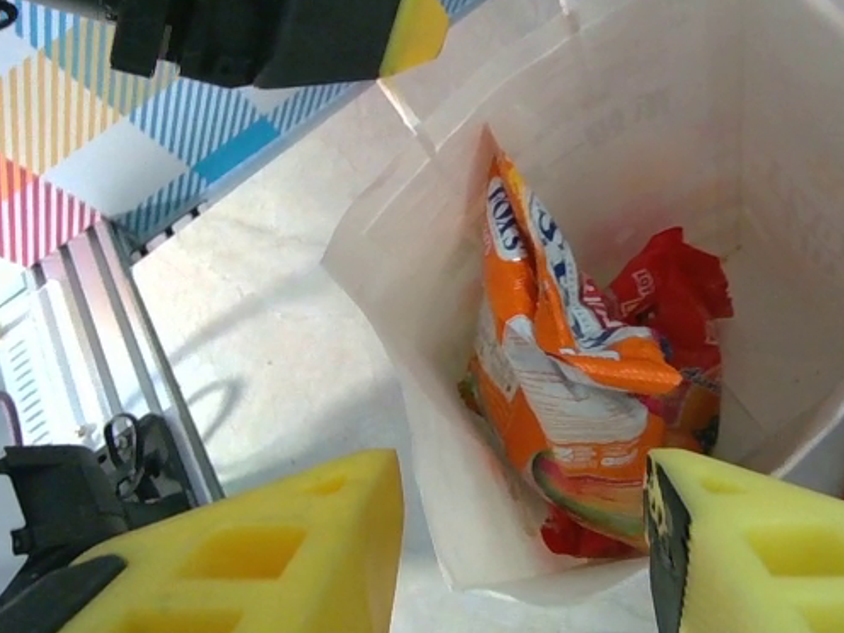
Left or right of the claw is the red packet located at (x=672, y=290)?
right
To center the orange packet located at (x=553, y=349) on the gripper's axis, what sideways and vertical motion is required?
12 millimetres right, then 60 millimetres down
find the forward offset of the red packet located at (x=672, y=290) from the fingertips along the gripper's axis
229 millimetres
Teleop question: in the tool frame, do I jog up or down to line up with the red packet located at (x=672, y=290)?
down
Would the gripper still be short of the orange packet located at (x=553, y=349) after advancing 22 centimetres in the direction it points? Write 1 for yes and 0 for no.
0
